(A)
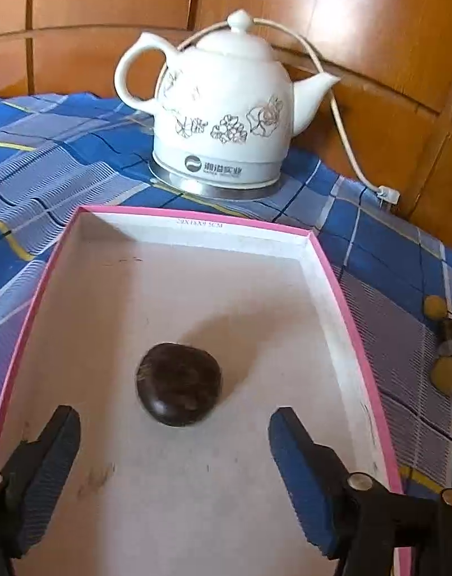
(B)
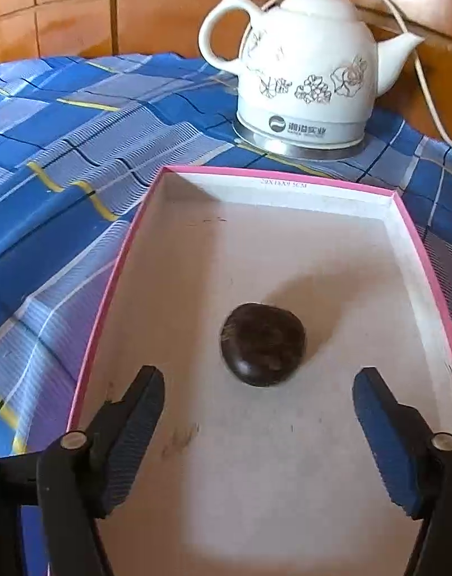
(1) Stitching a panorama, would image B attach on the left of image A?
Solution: Yes.
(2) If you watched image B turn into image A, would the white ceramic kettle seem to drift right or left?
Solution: Left.
